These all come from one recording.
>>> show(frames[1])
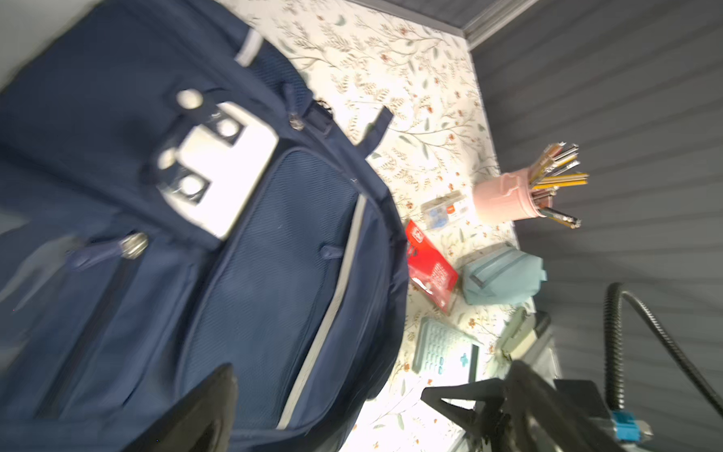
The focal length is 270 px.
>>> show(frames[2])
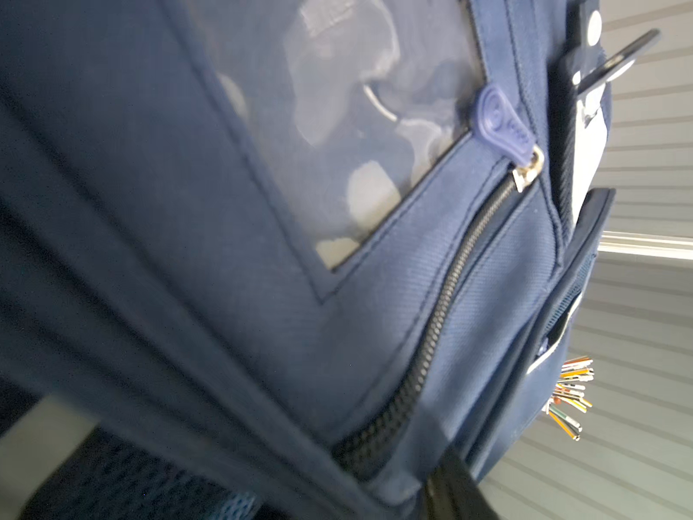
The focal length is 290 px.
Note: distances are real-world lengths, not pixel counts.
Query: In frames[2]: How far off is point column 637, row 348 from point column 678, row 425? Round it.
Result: about 15cm
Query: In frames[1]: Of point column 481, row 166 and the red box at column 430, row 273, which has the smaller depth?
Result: the red box at column 430, row 273
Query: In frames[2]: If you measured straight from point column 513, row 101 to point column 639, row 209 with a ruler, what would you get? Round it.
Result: about 80cm
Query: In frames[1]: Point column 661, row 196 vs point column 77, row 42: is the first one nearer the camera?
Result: nope
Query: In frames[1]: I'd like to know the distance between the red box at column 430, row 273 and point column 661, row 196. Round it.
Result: about 47cm
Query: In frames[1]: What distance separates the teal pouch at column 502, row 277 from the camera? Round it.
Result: about 51cm
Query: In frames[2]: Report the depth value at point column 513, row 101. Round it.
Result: about 8cm
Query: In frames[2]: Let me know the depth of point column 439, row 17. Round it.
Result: about 6cm
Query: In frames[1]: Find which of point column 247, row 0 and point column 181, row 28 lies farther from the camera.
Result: point column 247, row 0
